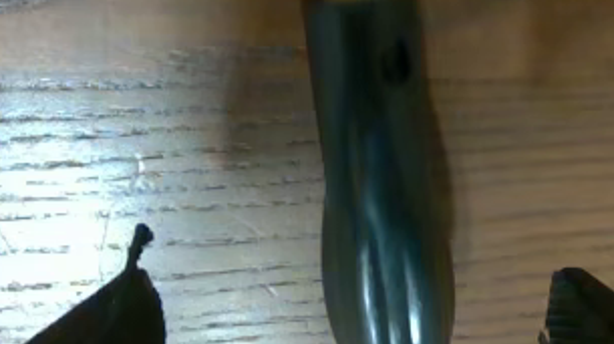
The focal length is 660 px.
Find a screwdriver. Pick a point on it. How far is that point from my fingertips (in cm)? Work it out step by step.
Where the fingertips would meet: at (349, 323), depth: about 9.5 cm
Screwdriver: at (385, 226), depth: about 10.8 cm
Ahead = object depth - fingertip depth = 10.8 - 9.5 = 1.3 cm
Right of the fingertips: about 0.6 cm
Down from the fingertips: about -1.1 cm
Total distance = sqrt(ahead^2 + right^2 + down^2) = sqrt(1.3^2 + 0.6^2 + (-1.1)^2) = 1.8 cm
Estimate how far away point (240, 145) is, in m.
0.121
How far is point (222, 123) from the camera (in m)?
0.120
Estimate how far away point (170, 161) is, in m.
0.121
